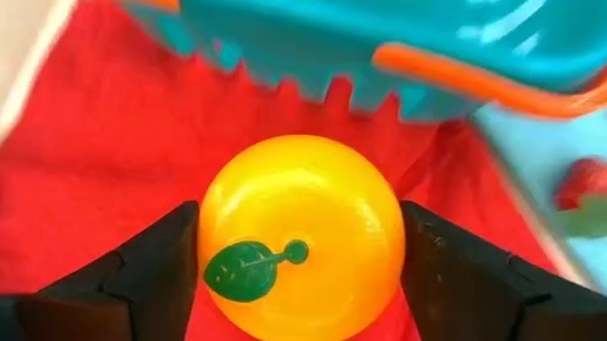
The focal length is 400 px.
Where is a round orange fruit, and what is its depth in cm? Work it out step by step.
Location: (300, 230)
Endpoints: (199, 242), (404, 242)
Size in the image = 404 − 199 = 205 px
Actual size ≈ 4.6 cm
Depth = focal length × actual size ÷ size in the image = 400 × 4.6 ÷ 205 = 9.0 cm
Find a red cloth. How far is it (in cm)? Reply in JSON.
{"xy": [138, 120], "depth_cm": 22.2}
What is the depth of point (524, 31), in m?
0.182
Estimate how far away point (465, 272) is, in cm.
7.0
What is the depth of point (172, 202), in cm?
20.9
